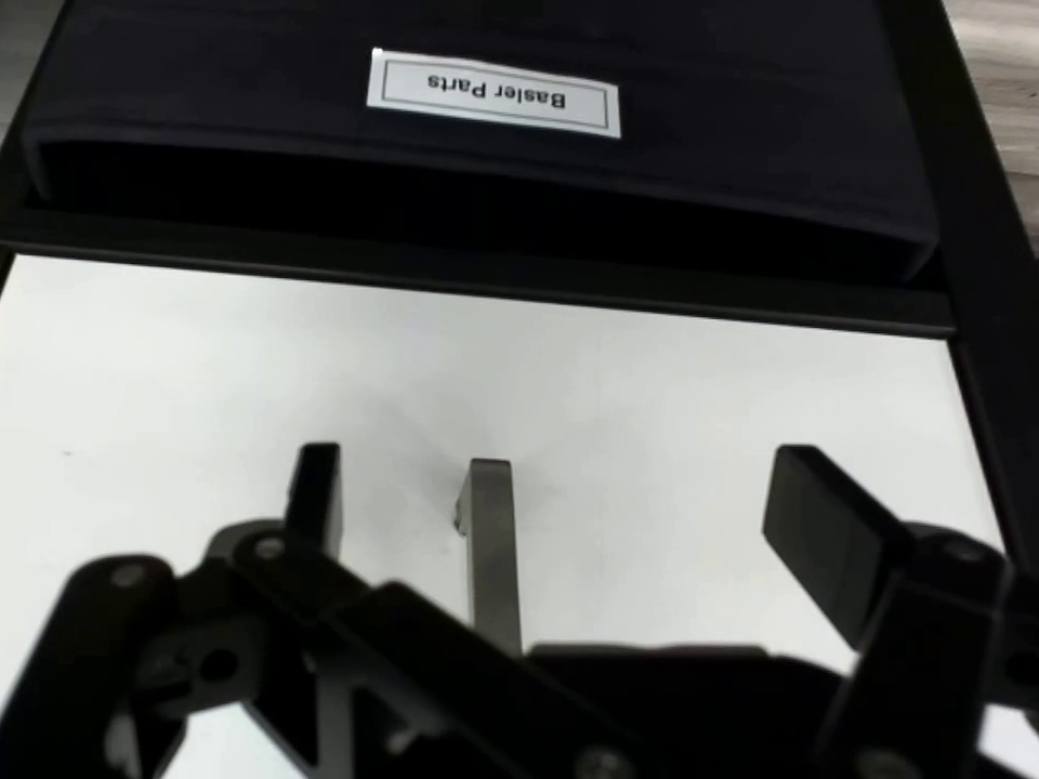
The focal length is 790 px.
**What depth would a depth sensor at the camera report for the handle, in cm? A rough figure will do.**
21 cm.

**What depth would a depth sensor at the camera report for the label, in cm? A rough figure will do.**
28 cm.

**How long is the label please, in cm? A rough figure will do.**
9 cm.

